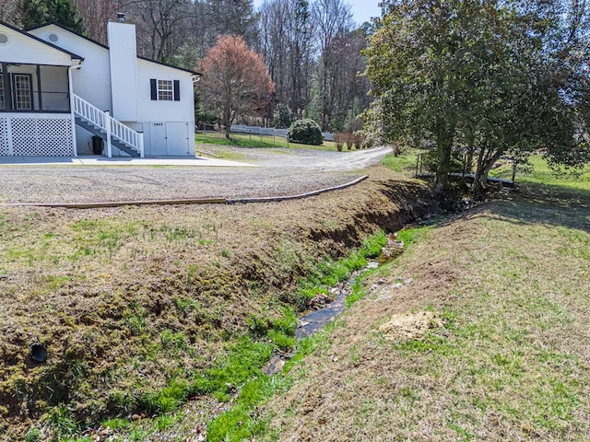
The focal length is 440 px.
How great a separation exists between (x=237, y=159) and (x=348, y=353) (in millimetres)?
21801

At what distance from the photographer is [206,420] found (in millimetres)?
4684

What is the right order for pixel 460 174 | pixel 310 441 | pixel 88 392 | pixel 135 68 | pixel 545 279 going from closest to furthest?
1. pixel 310 441
2. pixel 88 392
3. pixel 545 279
4. pixel 460 174
5. pixel 135 68

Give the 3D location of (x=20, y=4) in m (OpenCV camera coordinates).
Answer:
(-18.92, -14.97, 30.12)

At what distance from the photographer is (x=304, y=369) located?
5.22 meters

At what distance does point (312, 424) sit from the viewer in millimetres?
3867

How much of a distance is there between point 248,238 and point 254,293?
151cm

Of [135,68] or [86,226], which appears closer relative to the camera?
[86,226]

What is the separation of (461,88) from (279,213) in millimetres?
8298

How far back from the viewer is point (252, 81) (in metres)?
37.2

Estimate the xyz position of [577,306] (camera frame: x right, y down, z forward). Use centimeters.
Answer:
(370, 112, 572)

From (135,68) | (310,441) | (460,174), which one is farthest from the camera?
(135,68)

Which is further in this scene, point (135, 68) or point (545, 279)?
point (135, 68)

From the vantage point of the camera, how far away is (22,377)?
171 inches

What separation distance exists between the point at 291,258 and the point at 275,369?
120 inches

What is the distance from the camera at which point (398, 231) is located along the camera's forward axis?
1305 cm

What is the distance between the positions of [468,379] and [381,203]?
998cm

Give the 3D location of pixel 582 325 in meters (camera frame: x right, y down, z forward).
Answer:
(3.39, 1.24, 5.16)

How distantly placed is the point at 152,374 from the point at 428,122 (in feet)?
42.3

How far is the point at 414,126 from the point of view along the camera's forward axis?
1591cm

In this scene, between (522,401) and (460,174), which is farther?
(460,174)

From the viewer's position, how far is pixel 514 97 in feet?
47.9

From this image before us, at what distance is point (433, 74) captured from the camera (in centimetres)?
1448
